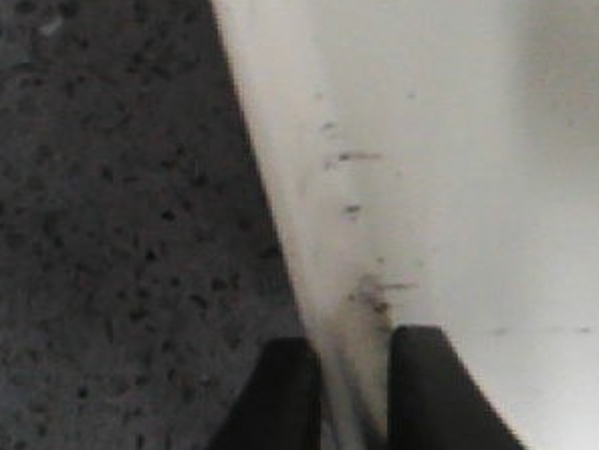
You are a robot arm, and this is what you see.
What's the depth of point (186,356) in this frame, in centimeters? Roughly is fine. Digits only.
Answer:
15
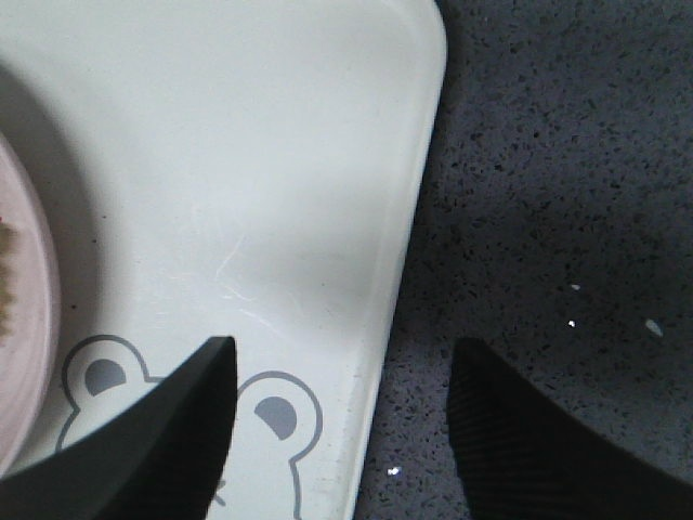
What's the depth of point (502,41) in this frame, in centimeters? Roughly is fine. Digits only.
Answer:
19
